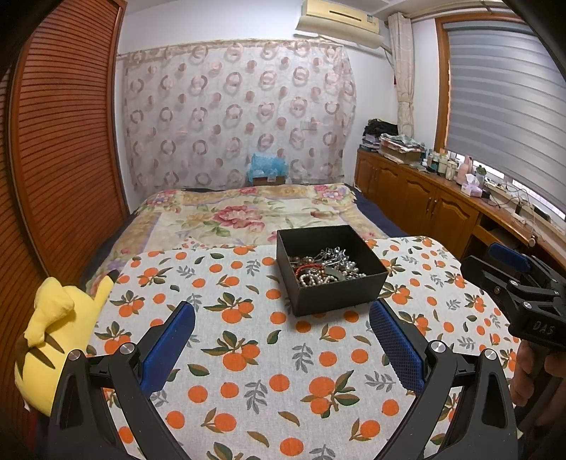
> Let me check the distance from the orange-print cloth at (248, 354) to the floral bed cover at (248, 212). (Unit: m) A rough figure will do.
around 1.01 metres
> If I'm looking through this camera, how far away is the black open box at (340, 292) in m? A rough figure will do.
around 0.26 metres
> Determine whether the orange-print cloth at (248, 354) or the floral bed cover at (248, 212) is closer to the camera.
the orange-print cloth
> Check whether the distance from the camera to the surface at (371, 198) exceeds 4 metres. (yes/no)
no
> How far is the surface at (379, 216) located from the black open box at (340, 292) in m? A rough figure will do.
around 1.09 metres
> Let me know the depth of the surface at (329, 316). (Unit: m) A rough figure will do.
around 0.27 metres
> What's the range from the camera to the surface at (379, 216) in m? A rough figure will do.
around 1.20 metres
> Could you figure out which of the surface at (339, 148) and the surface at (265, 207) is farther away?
the surface at (339, 148)
